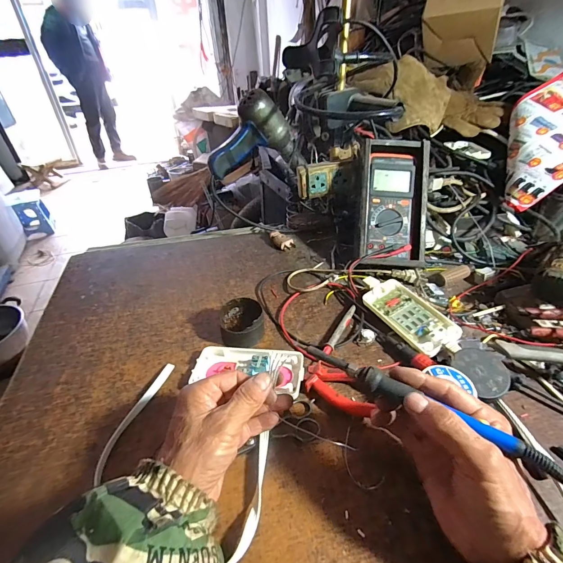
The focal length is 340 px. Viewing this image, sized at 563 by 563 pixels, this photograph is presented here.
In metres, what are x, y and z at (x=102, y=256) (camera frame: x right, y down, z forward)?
(-0.323, -0.044, 0.610)

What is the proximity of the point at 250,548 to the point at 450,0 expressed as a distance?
97.3 centimetres

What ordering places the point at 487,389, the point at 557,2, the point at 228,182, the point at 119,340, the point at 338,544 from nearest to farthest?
the point at 338,544 < the point at 487,389 < the point at 119,340 < the point at 557,2 < the point at 228,182

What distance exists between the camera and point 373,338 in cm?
44.4

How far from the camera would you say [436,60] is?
78.9 cm

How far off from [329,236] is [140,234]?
171.6cm

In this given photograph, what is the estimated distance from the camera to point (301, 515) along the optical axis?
0.290 metres

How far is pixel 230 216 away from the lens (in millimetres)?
2032

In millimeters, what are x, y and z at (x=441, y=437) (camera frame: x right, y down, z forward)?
(116, 113, 245)

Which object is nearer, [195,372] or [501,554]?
[501,554]

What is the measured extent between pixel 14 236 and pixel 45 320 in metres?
2.071

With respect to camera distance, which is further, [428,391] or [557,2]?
[557,2]

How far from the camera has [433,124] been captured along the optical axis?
2.308 ft

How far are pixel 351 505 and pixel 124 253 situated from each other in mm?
538

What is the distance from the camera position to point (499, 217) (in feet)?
2.101

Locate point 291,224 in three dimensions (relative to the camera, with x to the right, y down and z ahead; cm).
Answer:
(2.1, -11.7, 69.4)

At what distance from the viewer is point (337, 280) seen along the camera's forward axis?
552mm

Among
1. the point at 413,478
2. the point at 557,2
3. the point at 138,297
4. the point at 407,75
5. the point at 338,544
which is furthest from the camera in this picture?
the point at 557,2

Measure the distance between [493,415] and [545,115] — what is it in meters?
0.646

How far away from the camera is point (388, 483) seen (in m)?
0.308

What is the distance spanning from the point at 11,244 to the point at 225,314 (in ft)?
7.091

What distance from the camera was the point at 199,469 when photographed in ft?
0.810

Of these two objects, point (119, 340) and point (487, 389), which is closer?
point (487, 389)
